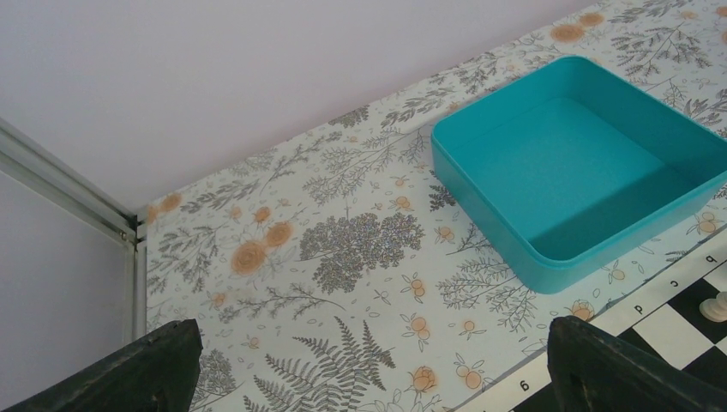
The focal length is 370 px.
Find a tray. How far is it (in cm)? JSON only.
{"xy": [576, 166], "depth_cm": 37.2}
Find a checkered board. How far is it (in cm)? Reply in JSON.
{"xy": [655, 319], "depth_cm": 28.3}
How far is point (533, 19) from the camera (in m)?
0.515
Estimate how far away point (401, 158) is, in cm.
43.5
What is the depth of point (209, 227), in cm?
44.4
